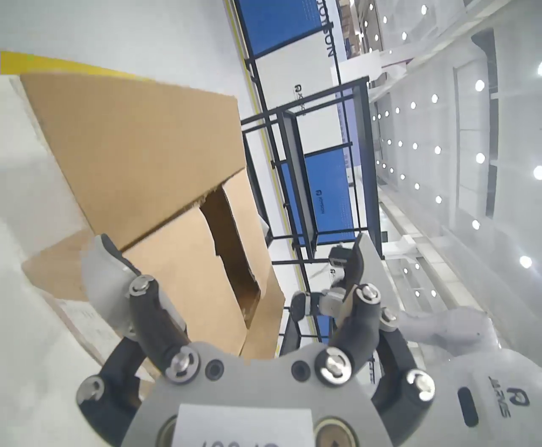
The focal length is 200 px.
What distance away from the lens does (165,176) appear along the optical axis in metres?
0.17

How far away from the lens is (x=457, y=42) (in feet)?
9.87

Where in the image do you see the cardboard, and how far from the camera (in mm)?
(128, 148), 137 mm

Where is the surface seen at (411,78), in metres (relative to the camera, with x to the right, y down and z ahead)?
(3.492, -3.391, 4.329)

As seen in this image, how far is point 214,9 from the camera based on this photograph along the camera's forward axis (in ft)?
6.43

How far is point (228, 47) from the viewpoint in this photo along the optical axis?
7.170 ft

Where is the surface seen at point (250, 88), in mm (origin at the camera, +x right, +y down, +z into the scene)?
(-113, -1888, 2707)

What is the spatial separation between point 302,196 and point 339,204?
226.9cm

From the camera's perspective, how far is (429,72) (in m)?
3.84

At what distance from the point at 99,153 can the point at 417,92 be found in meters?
6.32

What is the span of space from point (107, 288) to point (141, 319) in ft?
0.07

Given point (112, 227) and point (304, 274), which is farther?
point (304, 274)

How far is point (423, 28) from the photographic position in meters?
3.22

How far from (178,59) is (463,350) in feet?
6.95

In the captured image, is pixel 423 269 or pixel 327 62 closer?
pixel 327 62

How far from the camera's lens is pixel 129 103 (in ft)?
0.45

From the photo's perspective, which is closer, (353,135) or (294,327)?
(294,327)

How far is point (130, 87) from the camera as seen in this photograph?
0.14 metres
